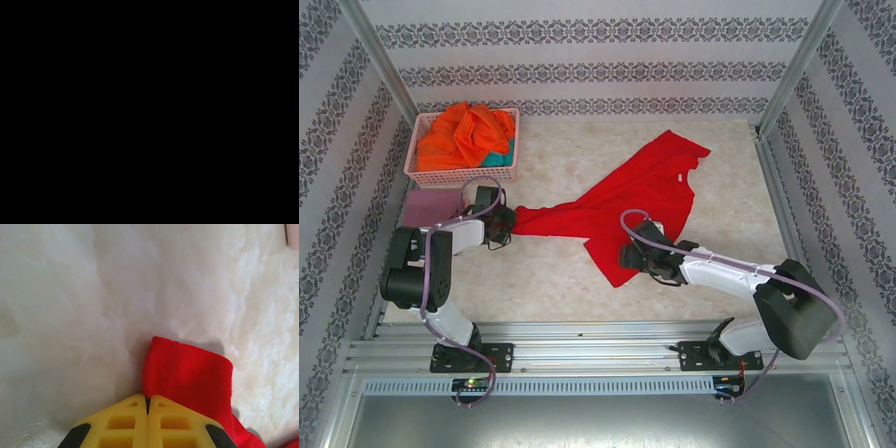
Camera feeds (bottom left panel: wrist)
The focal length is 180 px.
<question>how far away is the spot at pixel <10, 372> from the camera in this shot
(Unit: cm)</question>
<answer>6.4 cm.</answer>
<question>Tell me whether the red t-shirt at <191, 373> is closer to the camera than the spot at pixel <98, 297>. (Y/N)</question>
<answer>N.</answer>
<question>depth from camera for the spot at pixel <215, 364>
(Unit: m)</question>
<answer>0.114 m.</answer>
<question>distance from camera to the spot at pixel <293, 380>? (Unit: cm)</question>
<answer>21.4 cm.</answer>
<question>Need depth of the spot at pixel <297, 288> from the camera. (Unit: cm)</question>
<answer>16.6 cm.</answer>
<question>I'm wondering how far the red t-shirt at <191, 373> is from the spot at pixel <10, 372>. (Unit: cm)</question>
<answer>8.8 cm.</answer>
